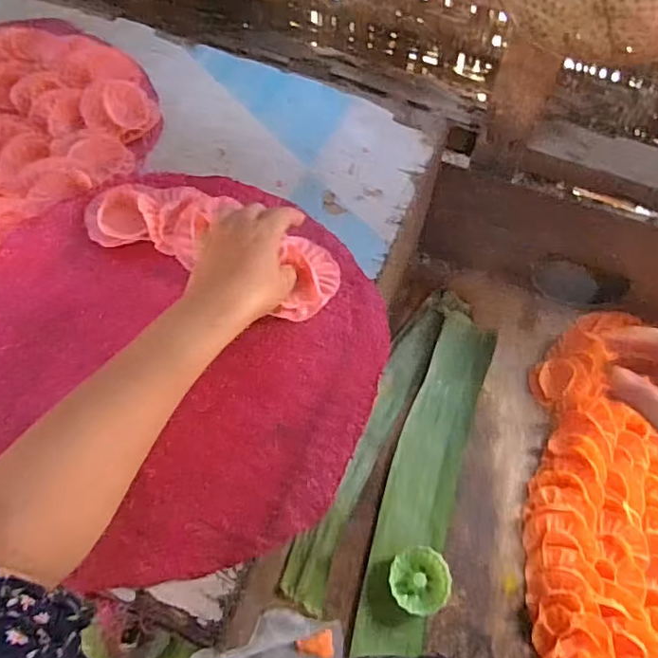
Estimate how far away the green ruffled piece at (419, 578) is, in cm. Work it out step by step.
Endpoints: (420, 546), (420, 617)
Real size ≈ 7.4 cm
Size in the image = 617 - 546 = 71 px
Focal length ≈ 560 px
Distance = focal length · real size / size in the image = 560 · 7.4 / 71 = 58.4 cm
